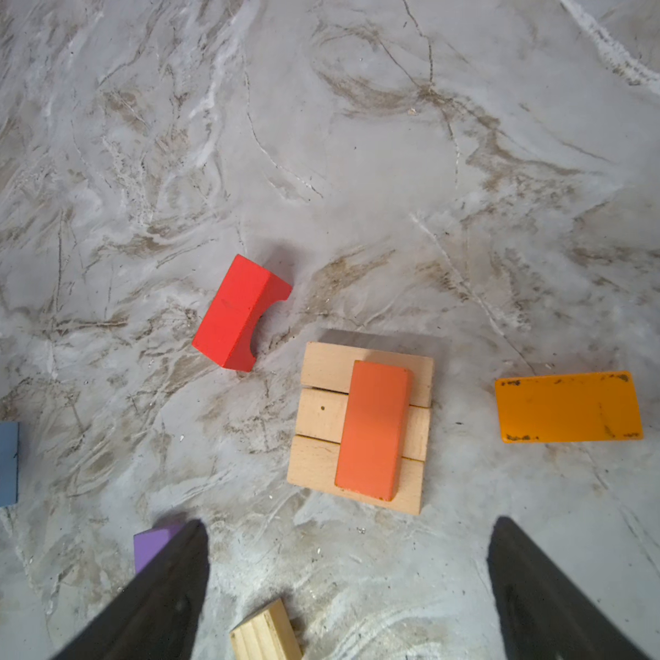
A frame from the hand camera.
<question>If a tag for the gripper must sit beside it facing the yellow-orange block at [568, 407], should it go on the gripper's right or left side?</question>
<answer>right</answer>
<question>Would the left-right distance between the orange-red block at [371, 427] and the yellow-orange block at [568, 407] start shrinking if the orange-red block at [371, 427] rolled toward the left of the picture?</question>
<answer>no</answer>
